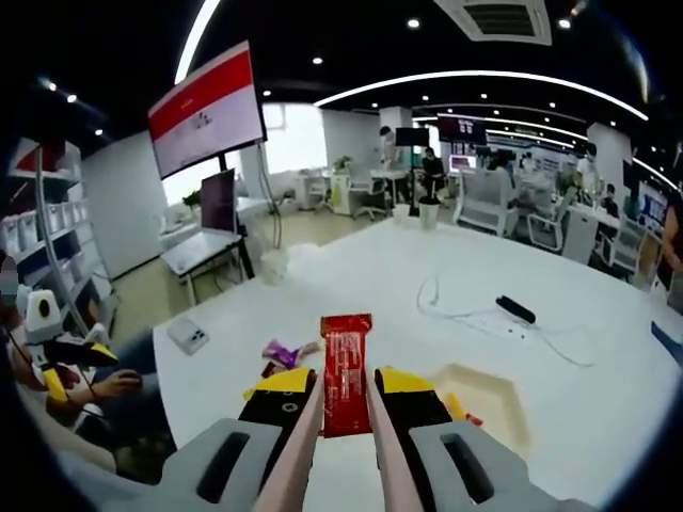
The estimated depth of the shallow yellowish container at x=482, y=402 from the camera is 24.4 cm.
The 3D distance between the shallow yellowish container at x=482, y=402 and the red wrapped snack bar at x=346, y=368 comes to 27.8 cm.
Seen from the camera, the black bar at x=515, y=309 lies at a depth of 40.3 cm.
